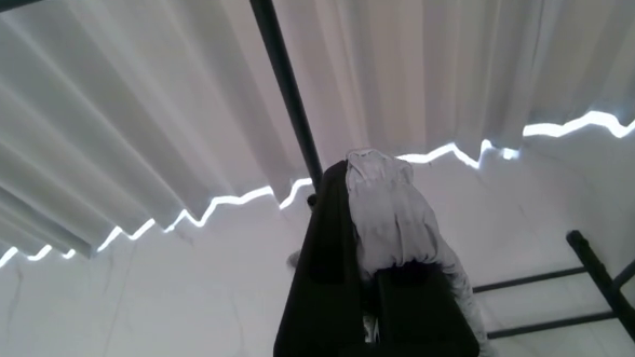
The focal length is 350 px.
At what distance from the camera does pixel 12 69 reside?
103.4 centimetres

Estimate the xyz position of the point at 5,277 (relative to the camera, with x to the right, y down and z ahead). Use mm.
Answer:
(-1487, 475, 1663)

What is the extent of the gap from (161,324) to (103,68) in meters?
0.939

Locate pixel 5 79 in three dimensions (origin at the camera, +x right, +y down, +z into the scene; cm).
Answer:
(-93.2, -29.8, 105.1)

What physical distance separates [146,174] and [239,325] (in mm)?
706

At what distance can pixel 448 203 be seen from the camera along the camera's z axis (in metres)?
1.363

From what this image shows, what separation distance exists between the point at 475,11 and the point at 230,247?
4.085 feet

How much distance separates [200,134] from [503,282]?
1197mm

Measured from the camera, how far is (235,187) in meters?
1.590

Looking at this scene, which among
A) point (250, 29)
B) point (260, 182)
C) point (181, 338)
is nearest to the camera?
point (250, 29)

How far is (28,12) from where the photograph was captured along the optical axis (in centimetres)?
91.2

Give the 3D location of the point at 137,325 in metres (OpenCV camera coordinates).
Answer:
(-0.701, 0.574, 1.353)

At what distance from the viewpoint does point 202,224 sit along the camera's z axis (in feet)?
5.247

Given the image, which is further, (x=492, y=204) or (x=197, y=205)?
(x=197, y=205)

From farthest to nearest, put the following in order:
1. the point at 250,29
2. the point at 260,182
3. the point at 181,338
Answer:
1. the point at 260,182
2. the point at 181,338
3. the point at 250,29

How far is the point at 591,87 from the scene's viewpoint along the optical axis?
1.295 meters

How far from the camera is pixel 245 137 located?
129.6 centimetres

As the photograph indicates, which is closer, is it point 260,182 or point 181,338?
point 181,338

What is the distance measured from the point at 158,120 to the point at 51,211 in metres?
0.667

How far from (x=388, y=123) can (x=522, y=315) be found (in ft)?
2.617

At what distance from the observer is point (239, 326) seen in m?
1.259

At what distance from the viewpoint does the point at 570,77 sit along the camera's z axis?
48.54 inches

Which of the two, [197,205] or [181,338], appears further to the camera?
[197,205]
